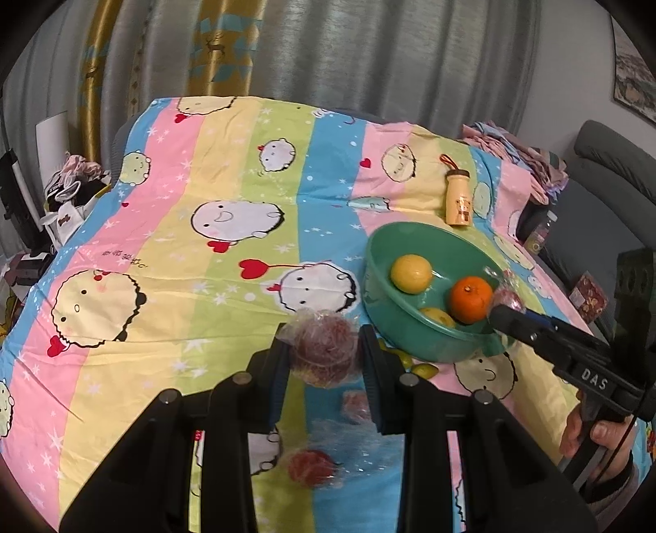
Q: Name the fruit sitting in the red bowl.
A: The bowl is green, not red; it holds an orange and yellow citrus fruits.
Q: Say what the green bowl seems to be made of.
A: The green bowl seems to be made of plastic.
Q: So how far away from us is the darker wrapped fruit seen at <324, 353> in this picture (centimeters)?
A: 9.6 centimetres.
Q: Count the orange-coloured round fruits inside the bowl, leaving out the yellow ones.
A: There is one orange-coloured fruit in the bowl.
